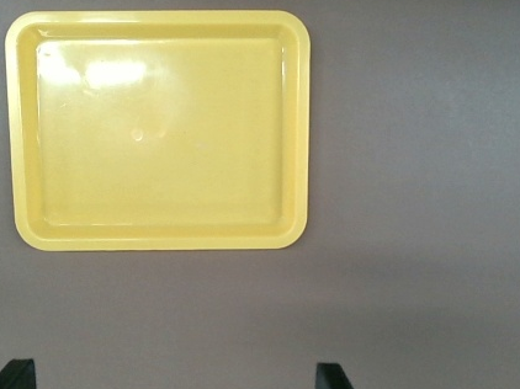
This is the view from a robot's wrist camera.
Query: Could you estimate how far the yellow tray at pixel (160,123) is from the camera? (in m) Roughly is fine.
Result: 0.56
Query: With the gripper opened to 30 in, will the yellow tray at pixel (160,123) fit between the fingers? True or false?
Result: true
